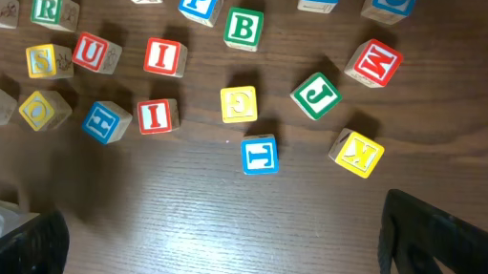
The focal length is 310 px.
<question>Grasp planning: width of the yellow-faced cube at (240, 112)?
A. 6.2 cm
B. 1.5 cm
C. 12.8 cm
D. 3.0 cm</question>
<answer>D. 3.0 cm</answer>
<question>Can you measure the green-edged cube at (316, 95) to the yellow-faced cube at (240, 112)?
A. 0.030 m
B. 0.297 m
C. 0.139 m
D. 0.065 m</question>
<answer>D. 0.065 m</answer>
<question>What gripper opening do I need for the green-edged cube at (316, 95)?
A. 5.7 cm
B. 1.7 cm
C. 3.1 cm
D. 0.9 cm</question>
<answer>C. 3.1 cm</answer>
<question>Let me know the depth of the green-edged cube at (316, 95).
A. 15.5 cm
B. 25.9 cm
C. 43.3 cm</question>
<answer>B. 25.9 cm</answer>
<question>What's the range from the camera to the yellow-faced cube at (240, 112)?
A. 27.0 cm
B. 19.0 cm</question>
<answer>A. 27.0 cm</answer>
